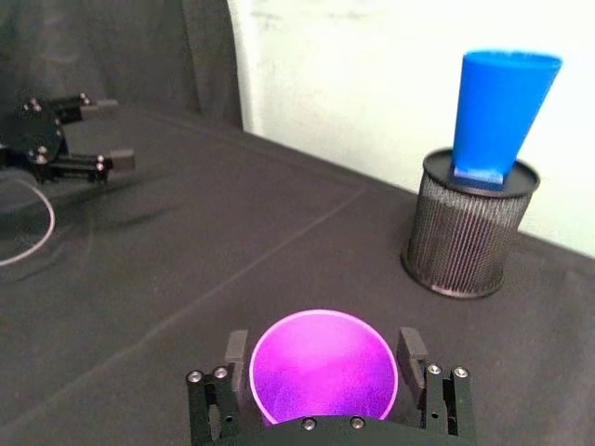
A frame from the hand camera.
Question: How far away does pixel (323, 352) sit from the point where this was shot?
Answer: About 17.0 cm

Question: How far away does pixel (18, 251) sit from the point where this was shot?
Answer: About 35.4 cm

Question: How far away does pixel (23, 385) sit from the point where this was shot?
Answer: About 23.8 cm

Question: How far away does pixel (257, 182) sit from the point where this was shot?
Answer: About 47.5 cm

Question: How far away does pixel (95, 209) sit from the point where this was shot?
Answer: About 42.5 cm

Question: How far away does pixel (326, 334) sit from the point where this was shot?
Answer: About 16.6 cm

